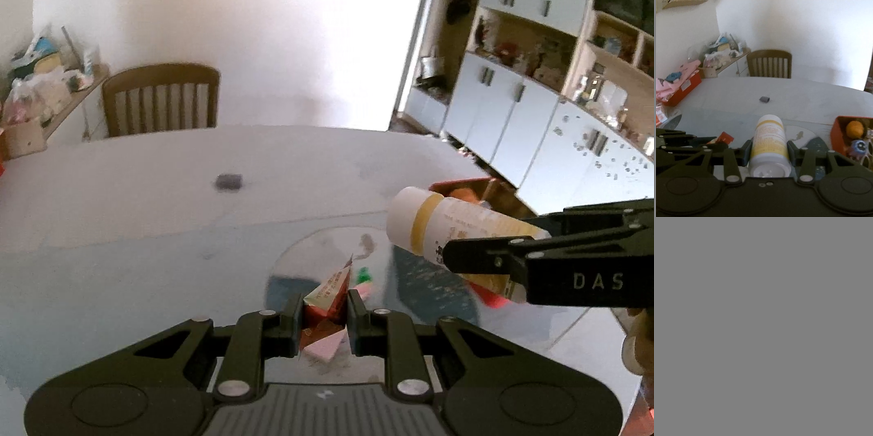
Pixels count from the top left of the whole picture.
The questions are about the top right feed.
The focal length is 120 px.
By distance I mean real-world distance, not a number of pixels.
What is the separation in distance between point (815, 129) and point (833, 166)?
0.317m

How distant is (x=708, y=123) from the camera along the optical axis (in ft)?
1.419

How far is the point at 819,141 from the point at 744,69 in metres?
1.029

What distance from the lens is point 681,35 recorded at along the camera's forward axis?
2.212ft

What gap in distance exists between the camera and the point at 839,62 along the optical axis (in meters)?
1.004

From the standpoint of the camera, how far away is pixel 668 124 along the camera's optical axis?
17.93 inches

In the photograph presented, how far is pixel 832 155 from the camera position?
78 mm

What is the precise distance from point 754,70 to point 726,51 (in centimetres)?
38.9

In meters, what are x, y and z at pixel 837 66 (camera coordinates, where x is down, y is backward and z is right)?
(-0.430, -1.041, 0.720)

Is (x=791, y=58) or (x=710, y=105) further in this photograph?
(x=791, y=58)

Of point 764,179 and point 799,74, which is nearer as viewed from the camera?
point 764,179

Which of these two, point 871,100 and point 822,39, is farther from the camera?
point 822,39

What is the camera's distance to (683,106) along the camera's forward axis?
55.4cm

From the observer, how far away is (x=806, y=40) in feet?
3.271

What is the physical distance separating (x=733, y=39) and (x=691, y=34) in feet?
1.441

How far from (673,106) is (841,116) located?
0.789m

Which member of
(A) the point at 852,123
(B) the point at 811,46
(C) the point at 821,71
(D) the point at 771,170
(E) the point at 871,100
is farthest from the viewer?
(C) the point at 821,71

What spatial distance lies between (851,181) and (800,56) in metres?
1.240

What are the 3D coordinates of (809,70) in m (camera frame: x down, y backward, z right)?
(-0.390, -1.172, 0.454)

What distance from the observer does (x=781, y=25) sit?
0.976 metres

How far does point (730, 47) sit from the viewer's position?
42.85 inches

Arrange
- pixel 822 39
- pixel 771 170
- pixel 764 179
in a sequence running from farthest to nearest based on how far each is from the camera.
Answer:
pixel 822 39, pixel 771 170, pixel 764 179

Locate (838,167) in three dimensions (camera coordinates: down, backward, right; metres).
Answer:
(0.035, -0.059, 0.044)
